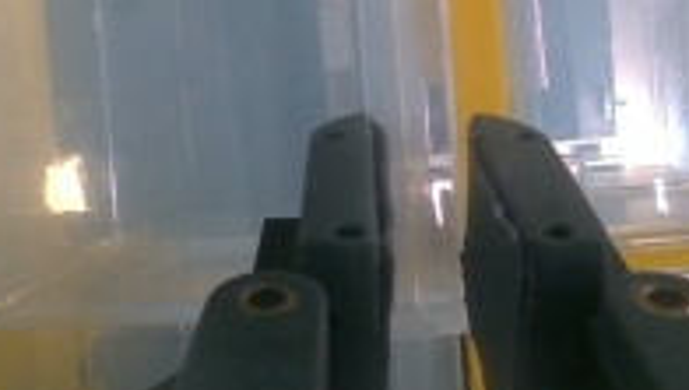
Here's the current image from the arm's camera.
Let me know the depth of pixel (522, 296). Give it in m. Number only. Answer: 0.07
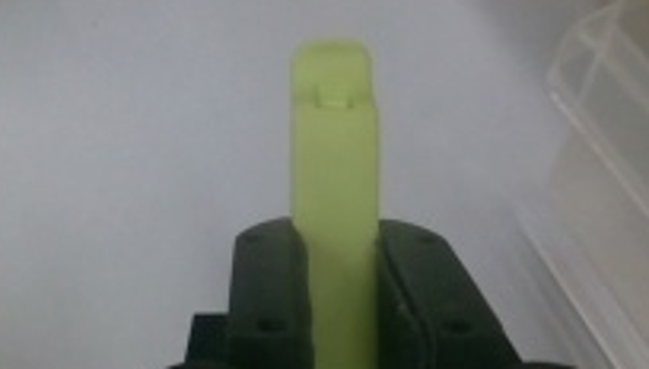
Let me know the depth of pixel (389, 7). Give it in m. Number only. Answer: 0.28
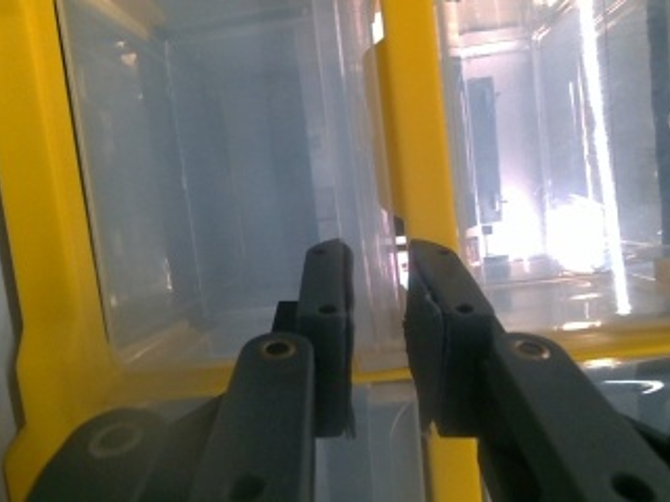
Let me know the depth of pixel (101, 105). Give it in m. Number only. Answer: 0.10
